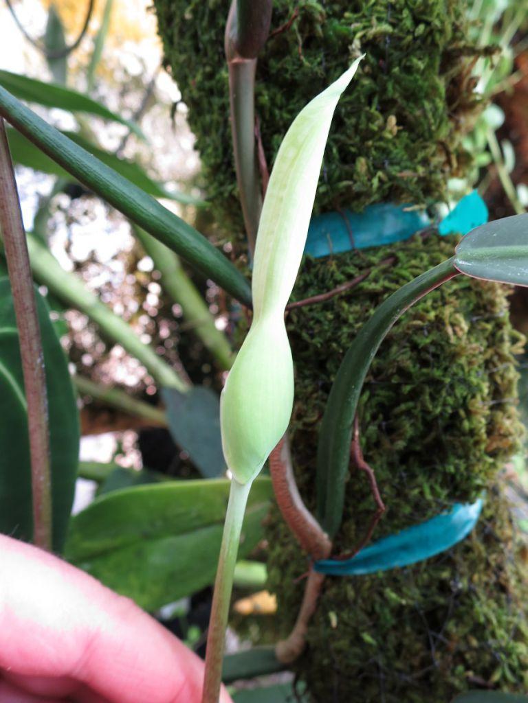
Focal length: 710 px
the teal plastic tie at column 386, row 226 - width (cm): 1.2
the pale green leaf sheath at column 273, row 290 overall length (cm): 9.1
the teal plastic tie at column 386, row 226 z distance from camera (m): 0.207
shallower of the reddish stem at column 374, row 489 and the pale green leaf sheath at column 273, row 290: pale green leaf sheath
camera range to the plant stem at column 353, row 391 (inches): 7.0
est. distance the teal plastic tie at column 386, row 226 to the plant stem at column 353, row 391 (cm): 5.7
